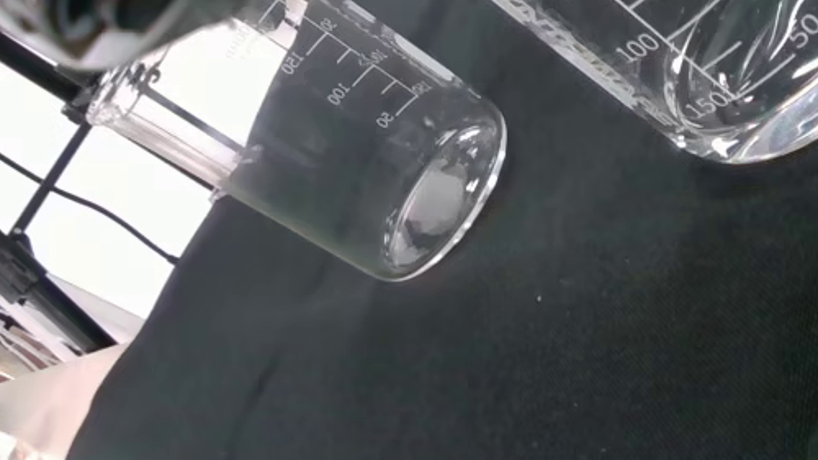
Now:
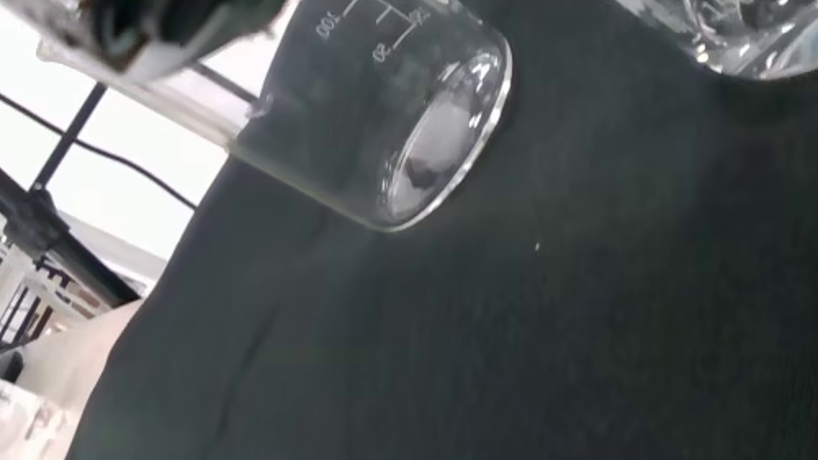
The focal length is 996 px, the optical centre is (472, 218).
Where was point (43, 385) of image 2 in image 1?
[12, 428]
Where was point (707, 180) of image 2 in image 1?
[687, 245]
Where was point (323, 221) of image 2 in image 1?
[322, 271]
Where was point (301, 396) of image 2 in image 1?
[311, 431]
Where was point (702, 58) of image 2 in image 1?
[682, 144]
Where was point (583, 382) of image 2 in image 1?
[584, 411]
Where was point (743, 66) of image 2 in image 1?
[714, 152]
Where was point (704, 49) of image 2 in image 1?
[683, 138]
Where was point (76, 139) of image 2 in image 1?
[53, 187]
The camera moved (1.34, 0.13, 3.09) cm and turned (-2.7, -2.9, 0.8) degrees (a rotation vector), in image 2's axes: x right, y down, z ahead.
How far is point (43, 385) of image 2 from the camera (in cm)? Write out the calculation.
In image 1: (12, 428)
Lens distortion: small
With the camera's turn undone = (12, 428) rotated by (2.7, 2.9, -0.8) degrees = (78, 381)
Shift in x = 78 − 43 = 35 px
Pixels from centre = 78 − 472 = -394 px
Depth = (focal length × move right − pixels from centre × move ahead) ÷ shift = (996 × 1.34 − (-394) × 3.09) ÷ 35 = (1334.64 − (-1217.46)) ÷ 35 = 2552.1 ÷ 35 = 72.9 cm
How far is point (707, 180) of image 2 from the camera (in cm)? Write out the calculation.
In image 1: (687, 245)
Lens distortion: small
With the camera's turn undone = (687, 245) rotated by (2.7, 2.9, -0.8) degrees = (740, 195)
Shift in x = 740 − 707 = 33 px
Pixels from centre = 740 − 472 = 268 px
Depth = (focal length × move right − pixels from centre × move ahead) ÷ shift = (996 × 1.34 − 268 × 3.09) ÷ 33 = (1334.64 − 828.12) ÷ 33 = 506.52 ÷ 33 = 15.3 cm
